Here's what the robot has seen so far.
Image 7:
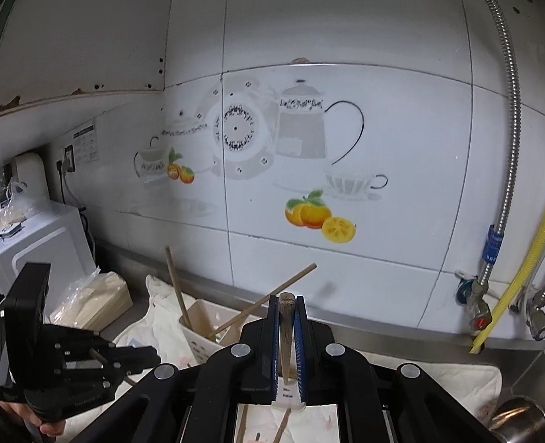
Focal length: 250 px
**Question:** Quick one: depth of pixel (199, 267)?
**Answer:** 461 mm

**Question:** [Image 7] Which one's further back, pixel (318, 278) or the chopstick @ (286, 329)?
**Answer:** pixel (318, 278)

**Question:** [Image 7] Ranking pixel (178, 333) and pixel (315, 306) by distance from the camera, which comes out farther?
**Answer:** pixel (178, 333)

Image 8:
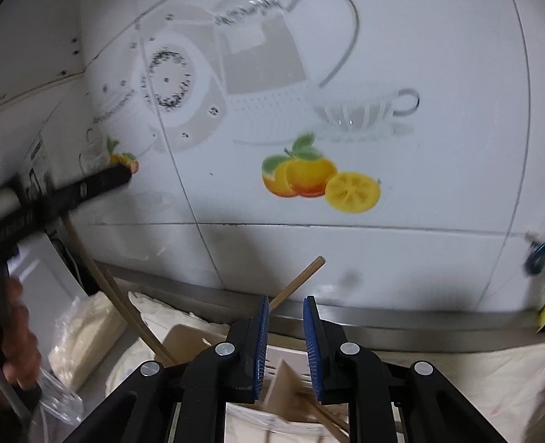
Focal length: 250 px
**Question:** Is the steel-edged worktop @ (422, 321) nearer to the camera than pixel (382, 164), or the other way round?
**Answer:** pixel (382, 164)

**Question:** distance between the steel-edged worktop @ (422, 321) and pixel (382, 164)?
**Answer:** 179 mm

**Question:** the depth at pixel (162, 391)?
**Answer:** 56 mm

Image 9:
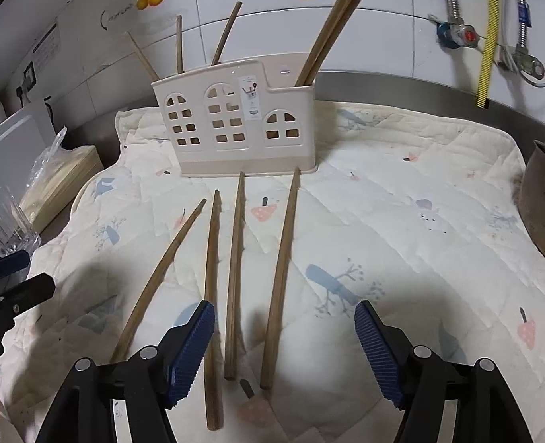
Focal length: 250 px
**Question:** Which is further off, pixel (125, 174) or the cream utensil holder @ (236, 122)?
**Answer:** pixel (125, 174)

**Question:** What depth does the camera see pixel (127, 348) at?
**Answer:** 143 mm

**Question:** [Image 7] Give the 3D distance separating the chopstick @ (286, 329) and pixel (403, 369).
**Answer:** 64 mm

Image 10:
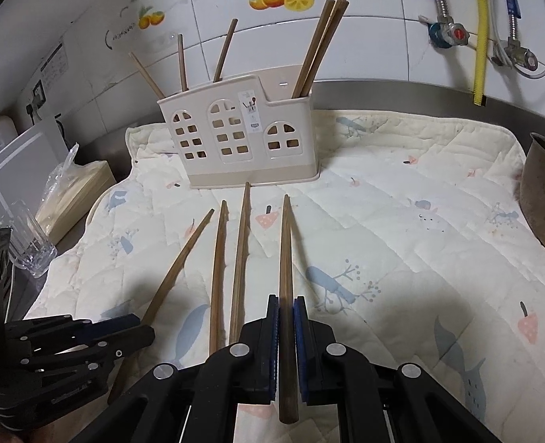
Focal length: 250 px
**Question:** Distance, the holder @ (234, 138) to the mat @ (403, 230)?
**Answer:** 216 mm

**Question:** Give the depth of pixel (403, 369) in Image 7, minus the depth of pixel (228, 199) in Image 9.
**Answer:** -213 mm

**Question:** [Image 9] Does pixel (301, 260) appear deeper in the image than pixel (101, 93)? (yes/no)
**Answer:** no

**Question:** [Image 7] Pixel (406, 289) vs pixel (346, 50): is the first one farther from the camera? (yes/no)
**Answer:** yes

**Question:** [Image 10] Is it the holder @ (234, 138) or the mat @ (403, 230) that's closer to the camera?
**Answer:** the mat

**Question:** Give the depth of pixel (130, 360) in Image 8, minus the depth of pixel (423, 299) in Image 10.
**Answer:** 193 mm

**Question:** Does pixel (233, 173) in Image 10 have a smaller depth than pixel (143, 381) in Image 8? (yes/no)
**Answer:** no

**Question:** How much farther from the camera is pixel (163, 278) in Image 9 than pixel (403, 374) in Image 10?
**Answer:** 138 mm

